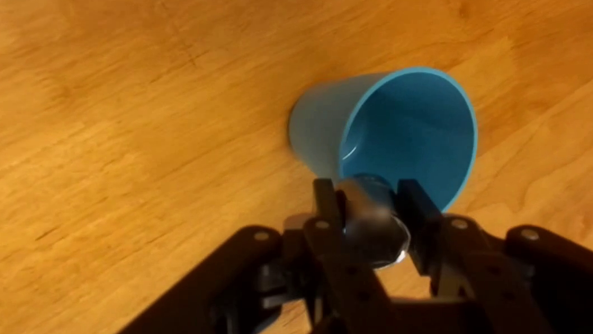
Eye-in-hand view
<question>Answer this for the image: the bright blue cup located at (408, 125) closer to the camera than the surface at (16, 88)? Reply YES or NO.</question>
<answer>NO</answer>
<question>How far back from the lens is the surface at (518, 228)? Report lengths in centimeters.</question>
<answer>12.6 centimeters</answer>
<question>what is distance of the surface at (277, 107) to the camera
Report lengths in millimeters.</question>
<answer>237 millimeters</answer>
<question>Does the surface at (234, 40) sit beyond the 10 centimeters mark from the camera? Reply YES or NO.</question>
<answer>YES</answer>
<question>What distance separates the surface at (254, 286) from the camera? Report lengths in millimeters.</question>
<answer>112 millimeters</answer>
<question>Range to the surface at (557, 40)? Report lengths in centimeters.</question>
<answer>31.0 centimeters</answer>
